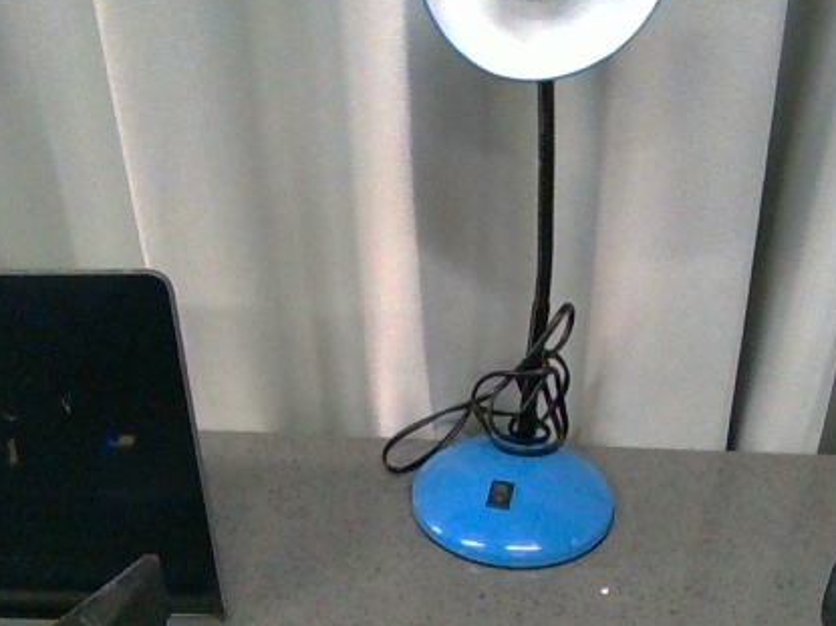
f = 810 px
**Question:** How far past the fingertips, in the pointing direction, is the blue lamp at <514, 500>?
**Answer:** 34.4 centimeters

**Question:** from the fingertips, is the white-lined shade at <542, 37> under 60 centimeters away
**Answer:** yes

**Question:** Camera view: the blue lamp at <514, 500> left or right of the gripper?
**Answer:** right

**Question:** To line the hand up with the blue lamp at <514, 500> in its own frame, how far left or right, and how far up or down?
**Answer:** right 5.6 centimeters, down 24.8 centimeters

